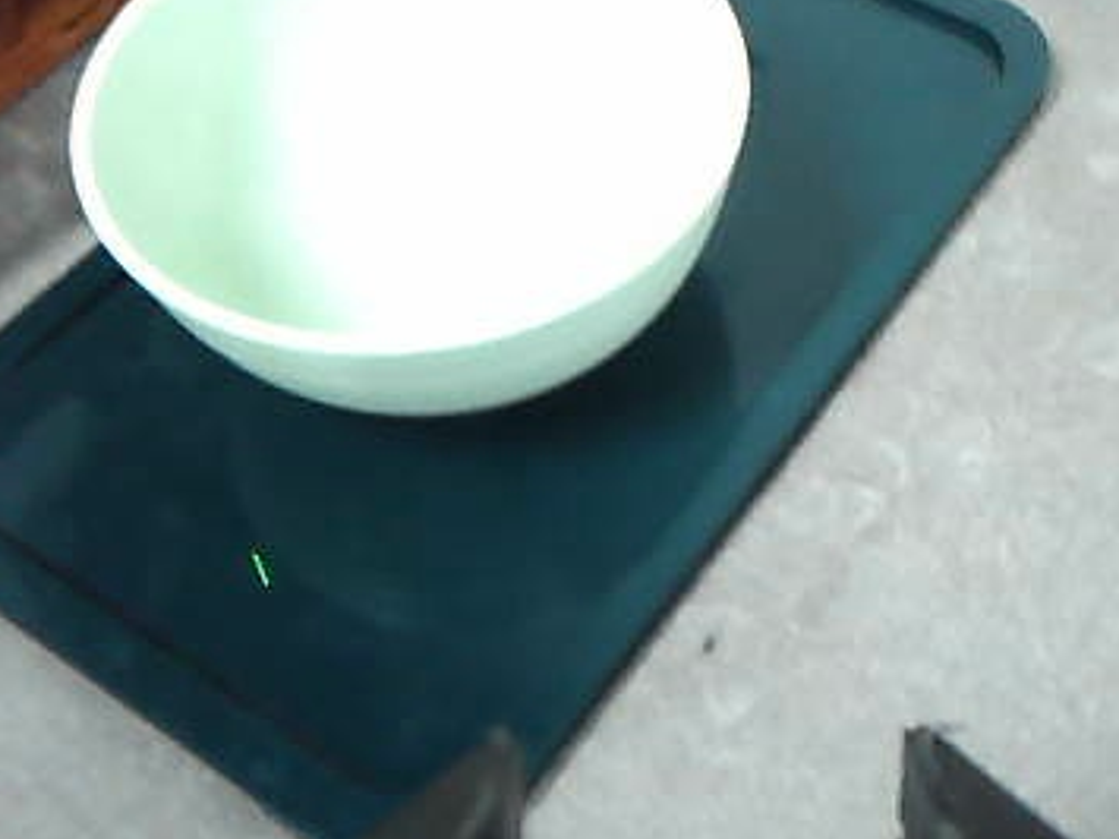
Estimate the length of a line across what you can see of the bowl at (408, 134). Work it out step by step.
True size ≈ 13.3 cm
Edges: (107, 31), (708, 232)
Size in pixels = sqrt((708 - 107)^2 + (232 - 31)^2) = 634 px
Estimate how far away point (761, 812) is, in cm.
27.2
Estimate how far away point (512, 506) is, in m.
0.303
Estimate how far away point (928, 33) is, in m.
0.380
